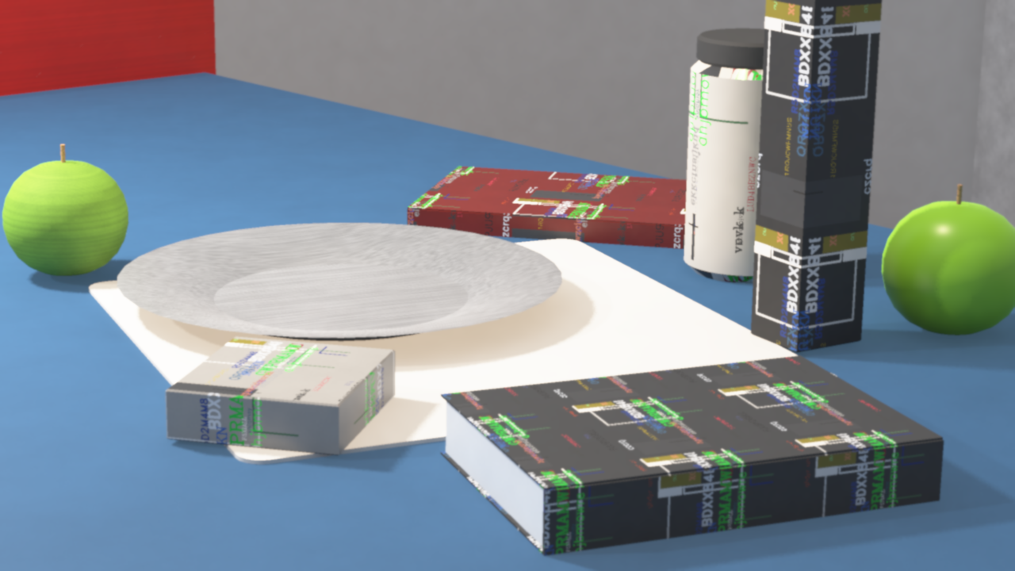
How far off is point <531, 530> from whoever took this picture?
The depth of point <531, 530> is 79.1 centimeters.
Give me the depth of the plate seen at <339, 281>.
From the viewpoint of this photo, the plate seen at <339, 281> is 113.7 centimeters away.
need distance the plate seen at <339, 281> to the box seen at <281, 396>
Between the plate seen at <339, 281> and the box seen at <281, 396>, the distance is 26.4 centimeters.
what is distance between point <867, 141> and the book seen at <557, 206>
The segment joining point <867, 141> and the book seen at <557, 206> has a length of 30.5 centimeters.
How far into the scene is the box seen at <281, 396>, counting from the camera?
The camera is separated from the box seen at <281, 396> by 87.7 centimeters.
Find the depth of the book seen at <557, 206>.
The book seen at <557, 206> has a depth from the camera of 128.4 centimeters.
